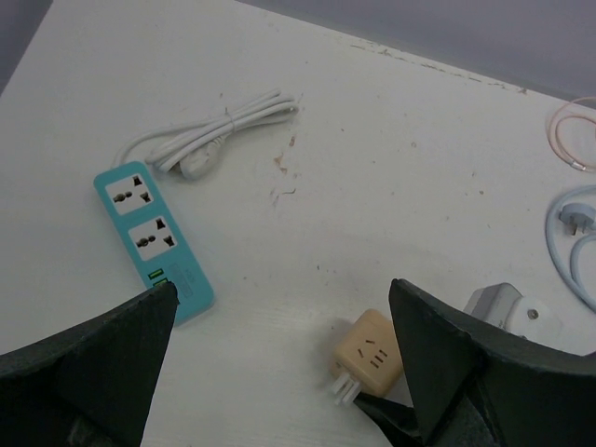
- How far apart are the adapter at (367,365) and the power strip at (150,233) in real space, point to point?
- 22.3 cm
